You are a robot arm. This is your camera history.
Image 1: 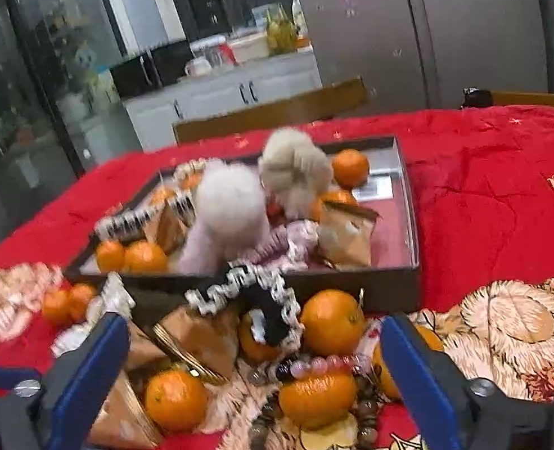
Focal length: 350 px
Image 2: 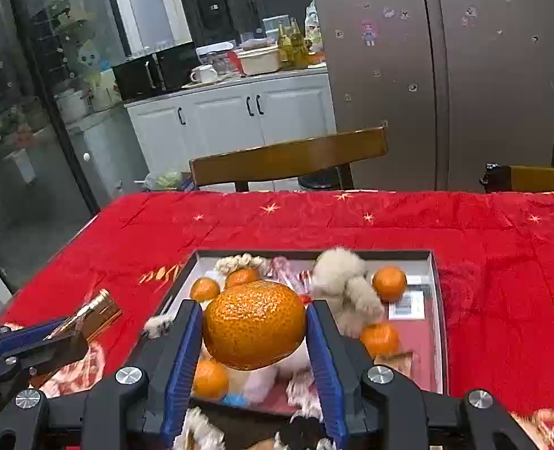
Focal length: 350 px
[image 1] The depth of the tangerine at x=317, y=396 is 5.8 inches.
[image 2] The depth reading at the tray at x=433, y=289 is 14.2 inches.
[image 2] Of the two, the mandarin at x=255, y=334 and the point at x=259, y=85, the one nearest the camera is the mandarin at x=255, y=334.
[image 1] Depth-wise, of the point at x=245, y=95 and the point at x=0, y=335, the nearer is the point at x=0, y=335.
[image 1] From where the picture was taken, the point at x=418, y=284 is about 7.6 inches away.
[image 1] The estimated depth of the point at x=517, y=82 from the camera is 37.4 inches.
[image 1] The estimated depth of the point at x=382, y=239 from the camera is 10.6 inches.
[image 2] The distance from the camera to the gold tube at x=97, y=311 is 7.3 inches.
